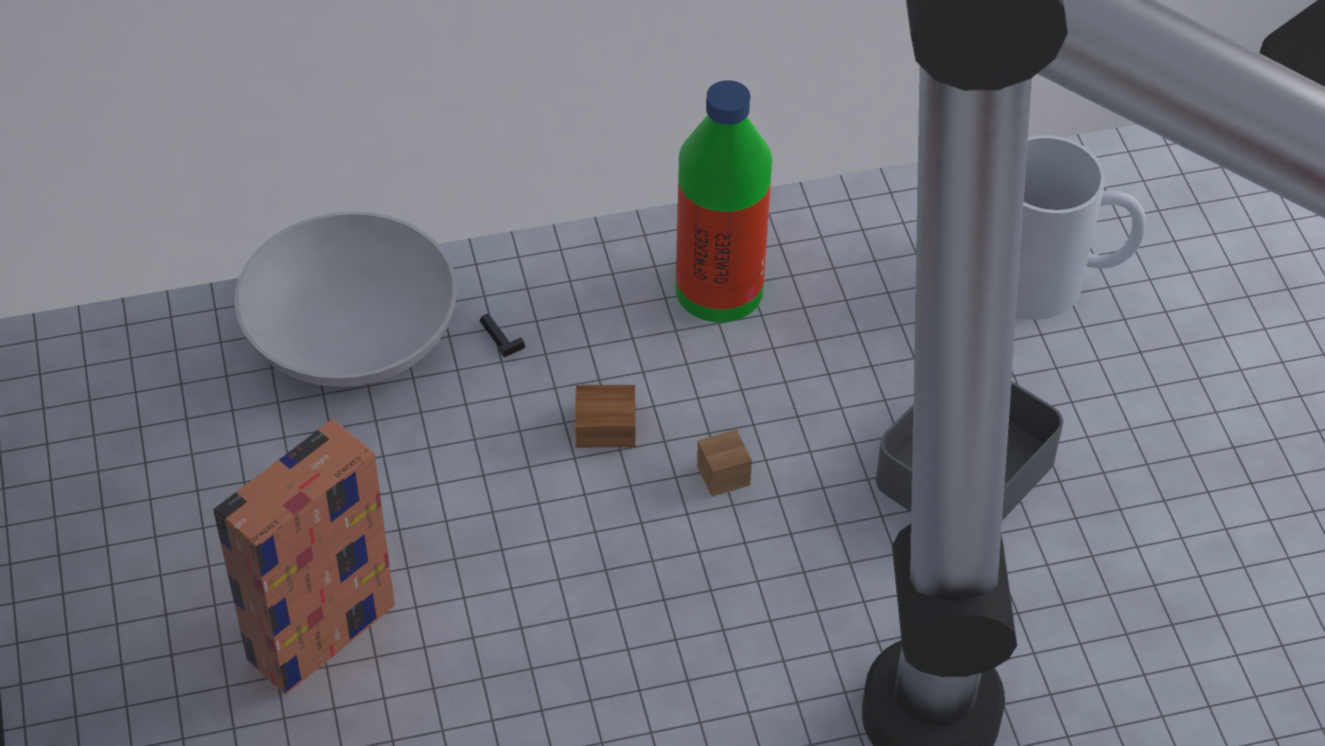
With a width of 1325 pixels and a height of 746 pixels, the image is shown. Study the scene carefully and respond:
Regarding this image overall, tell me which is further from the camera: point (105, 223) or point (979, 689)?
point (105, 223)

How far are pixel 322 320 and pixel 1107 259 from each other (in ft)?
1.90

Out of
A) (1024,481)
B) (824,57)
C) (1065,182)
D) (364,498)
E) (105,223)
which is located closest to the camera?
(364,498)

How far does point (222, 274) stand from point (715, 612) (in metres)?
1.53

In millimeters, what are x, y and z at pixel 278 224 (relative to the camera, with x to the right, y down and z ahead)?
(-488, -188, 3040)

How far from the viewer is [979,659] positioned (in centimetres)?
142.4

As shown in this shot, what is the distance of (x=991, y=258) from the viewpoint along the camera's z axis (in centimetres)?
116.6

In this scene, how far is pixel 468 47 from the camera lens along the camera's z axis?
3251 mm

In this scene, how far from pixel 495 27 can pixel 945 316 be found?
2154 millimetres

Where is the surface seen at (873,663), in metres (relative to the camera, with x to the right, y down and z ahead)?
(0.135, 0.186, 1.537)

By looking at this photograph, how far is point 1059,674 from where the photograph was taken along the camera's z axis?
1.57m

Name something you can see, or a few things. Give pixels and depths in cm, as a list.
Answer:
- block (605, 416): 167.2 cm
- mug (1065, 231): 169.2 cm

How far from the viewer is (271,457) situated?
1675 mm

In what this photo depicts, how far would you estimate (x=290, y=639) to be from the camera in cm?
151.5

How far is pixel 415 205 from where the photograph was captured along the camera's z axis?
3064 mm

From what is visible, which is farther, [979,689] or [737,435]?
[737,435]

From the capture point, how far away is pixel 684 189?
1673 mm

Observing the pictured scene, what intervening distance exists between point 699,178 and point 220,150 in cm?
159.6
